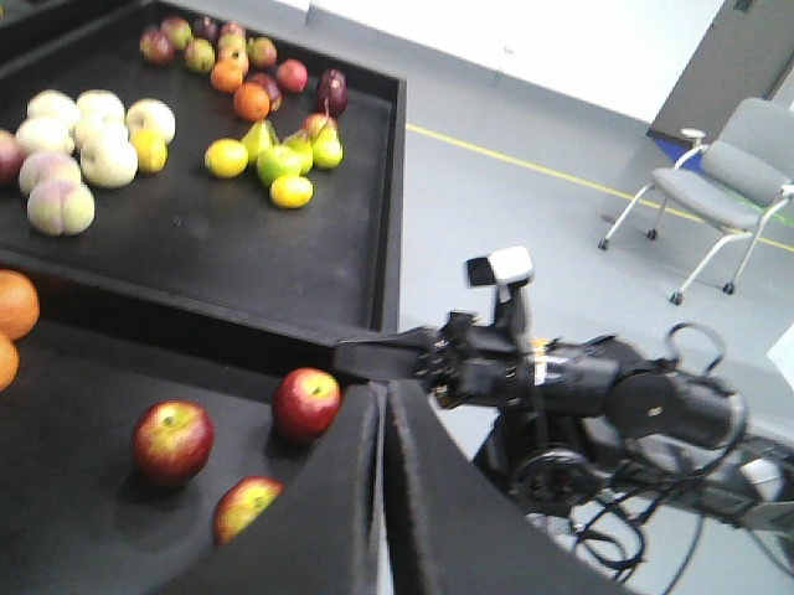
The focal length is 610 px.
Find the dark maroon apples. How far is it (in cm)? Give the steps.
Pixel: (174, 440)
Edges: (173, 401), (173, 487)
Apparent size = 487 - 401 = 86 px
True size ≈ 8.0 cm
Depth = focal length * true size / apparent size = 610 * 8.0 / 86 = 56.7 cm
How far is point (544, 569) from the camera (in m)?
0.062
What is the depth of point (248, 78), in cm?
153.4
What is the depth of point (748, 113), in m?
3.007
